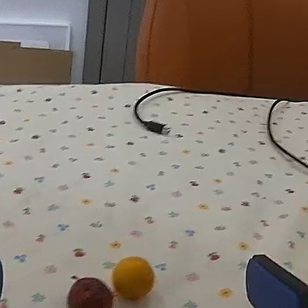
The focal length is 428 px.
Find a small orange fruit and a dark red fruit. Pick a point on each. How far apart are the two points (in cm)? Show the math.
Small orange fruit: pixel (133, 279), depth ≈ 23.0 cm
Dark red fruit: pixel (90, 303), depth ≈ 21.3 cm
Difference in the image plane ≈ 2.4 cm
Depth difference = 23.0 − 21.3 = 1.7 cm
Total distance = √(difference in the image plane² + depth difference²) = √(2.4² + 1.7²) = 2.9 cm
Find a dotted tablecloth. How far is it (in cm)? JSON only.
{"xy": [28, 178], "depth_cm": 33.1}
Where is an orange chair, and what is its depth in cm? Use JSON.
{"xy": [252, 35], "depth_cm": 67.4}
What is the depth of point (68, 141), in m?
0.393
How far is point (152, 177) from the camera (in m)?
0.350
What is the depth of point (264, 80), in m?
0.696
